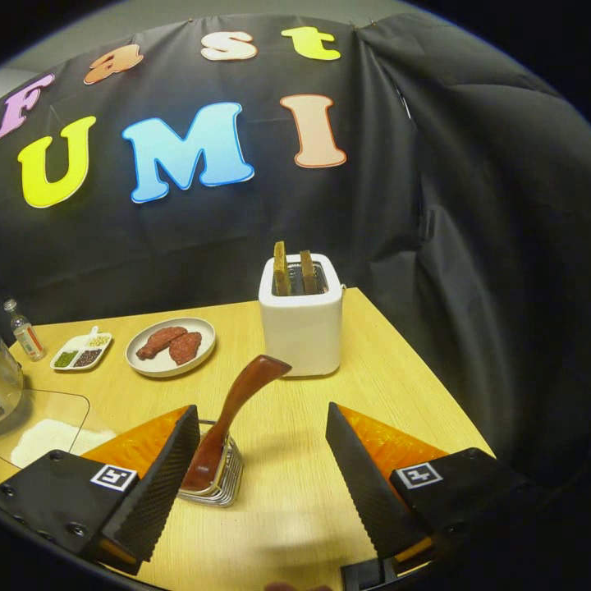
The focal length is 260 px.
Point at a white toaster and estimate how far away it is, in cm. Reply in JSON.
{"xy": [302, 316], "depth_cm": 35.1}
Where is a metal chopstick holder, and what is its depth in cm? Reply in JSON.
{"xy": [222, 481], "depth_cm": 18.5}
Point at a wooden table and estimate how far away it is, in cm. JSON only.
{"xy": [391, 394], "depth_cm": 32.6}
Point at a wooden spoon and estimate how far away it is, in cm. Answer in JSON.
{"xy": [236, 402], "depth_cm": 20.2}
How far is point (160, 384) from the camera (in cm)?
42.6
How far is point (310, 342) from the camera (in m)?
0.370
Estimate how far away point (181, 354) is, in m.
0.485
